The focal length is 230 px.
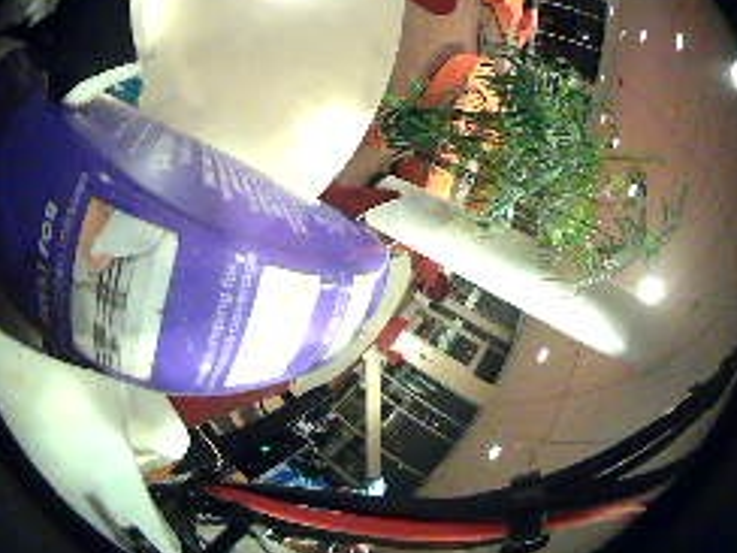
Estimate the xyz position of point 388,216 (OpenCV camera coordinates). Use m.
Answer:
(0.172, -0.511, 1.910)

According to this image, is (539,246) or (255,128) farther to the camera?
(539,246)

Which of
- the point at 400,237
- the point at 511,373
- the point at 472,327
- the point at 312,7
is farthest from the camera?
the point at 472,327

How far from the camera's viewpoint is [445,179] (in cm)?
260.4

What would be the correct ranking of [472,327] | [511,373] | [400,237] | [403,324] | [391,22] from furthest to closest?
1. [472,327]
2. [511,373]
3. [403,324]
4. [400,237]
5. [391,22]

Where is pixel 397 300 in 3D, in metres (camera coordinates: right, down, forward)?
(0.208, 0.181, 1.697)

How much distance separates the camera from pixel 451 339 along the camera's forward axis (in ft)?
20.59

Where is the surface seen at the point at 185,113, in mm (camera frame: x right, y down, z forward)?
(-248, -194, 194)

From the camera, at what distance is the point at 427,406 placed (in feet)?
19.38

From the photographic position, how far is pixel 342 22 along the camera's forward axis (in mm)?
243

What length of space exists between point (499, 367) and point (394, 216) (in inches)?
236.31

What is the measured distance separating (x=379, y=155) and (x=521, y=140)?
143.7 centimetres

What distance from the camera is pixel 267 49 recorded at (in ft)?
0.68

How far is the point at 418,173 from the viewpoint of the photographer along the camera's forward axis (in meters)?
2.18

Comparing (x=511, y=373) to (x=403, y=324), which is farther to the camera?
(x=511, y=373)

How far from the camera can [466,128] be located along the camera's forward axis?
44.66 inches

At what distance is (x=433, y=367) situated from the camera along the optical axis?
19.397 feet

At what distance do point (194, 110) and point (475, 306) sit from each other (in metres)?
6.67

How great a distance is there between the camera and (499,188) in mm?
982

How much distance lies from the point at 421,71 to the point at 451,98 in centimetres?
58.3

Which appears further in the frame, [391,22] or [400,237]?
[400,237]

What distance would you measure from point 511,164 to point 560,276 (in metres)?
0.98

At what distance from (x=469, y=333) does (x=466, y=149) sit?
19.251 ft
